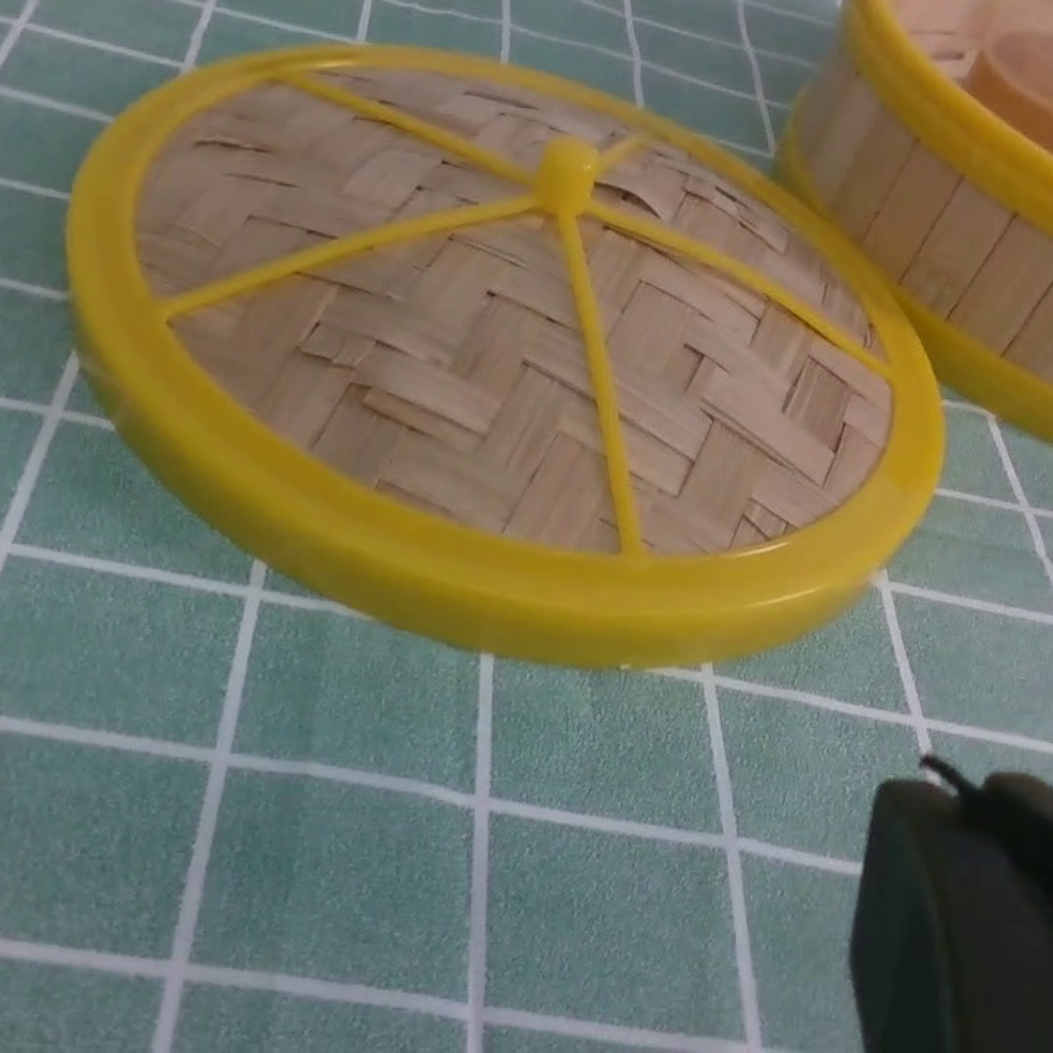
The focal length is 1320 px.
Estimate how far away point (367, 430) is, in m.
0.266
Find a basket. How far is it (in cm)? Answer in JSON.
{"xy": [1042, 294], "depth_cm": 34.9}
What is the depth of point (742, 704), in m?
0.271
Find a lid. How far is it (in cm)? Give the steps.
Pixel: (500, 367)
Endpoints: (75, 185), (910, 531)
Span in the image = √((910 − 75)² + (531 − 185)²) = 904 px
Physical span ≈ 20.5 cm
Depth = focal length × physical span / span in the image = 1320 × 20.5 / 904 = 29.9 cm
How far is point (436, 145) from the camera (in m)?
0.332
